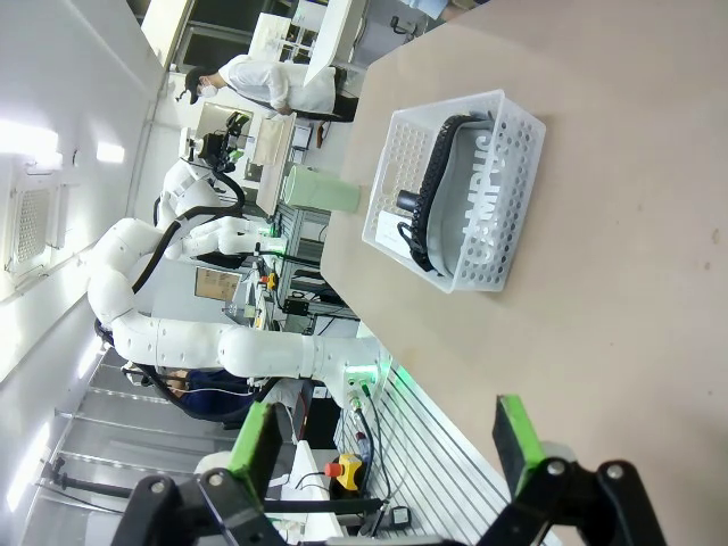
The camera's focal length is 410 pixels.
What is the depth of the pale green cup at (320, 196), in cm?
92.0
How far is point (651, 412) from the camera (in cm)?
24.7
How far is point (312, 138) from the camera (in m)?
4.188
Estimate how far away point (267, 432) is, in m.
0.146
